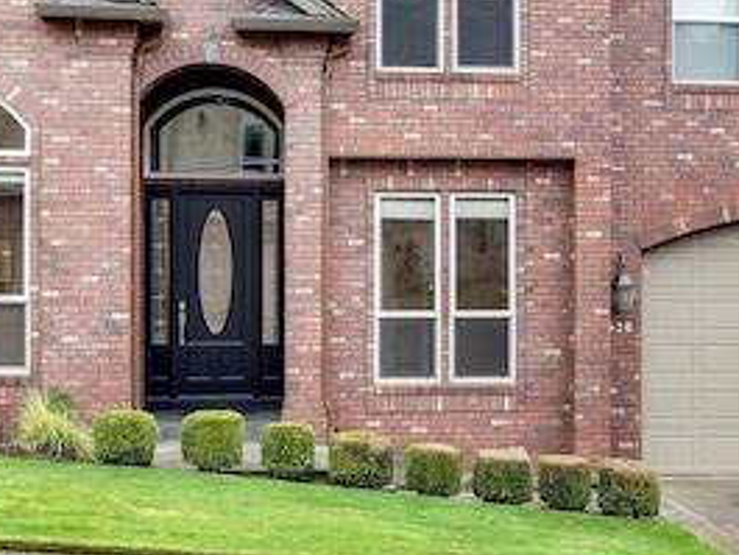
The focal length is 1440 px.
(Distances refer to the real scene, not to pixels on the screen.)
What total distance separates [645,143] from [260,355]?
196 inches

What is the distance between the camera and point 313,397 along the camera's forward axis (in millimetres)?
14881

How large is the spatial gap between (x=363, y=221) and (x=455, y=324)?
150 cm

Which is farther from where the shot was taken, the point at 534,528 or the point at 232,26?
the point at 232,26

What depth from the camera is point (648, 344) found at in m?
16.3

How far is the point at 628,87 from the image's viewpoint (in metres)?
15.9

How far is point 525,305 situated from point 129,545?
6.61m

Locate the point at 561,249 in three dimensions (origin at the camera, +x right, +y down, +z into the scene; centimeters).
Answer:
(209, -30, 1559)

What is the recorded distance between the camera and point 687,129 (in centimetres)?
1605

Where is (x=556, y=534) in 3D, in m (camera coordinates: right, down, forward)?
(1.51, 2.07, 11.73)

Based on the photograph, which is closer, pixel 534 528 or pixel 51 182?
pixel 534 528

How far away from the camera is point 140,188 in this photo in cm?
1595

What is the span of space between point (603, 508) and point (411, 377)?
10.4 feet

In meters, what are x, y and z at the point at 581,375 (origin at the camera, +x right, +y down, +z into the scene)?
(2.27, 1.05, 15.39)

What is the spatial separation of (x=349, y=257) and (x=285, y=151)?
1.39m

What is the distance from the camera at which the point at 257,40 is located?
1464 cm

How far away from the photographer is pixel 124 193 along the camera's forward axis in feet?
46.6

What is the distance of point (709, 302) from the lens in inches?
644

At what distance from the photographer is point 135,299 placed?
577 inches

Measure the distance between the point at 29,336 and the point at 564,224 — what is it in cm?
565
